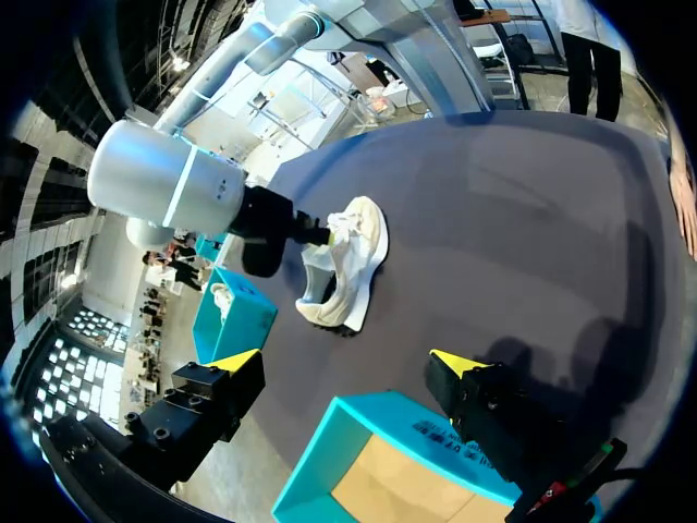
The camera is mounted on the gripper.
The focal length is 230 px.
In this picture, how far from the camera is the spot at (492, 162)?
0.352 m
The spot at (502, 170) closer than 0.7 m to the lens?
yes
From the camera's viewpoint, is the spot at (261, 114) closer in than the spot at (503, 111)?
no
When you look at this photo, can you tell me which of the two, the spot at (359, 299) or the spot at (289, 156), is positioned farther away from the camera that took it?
the spot at (289, 156)
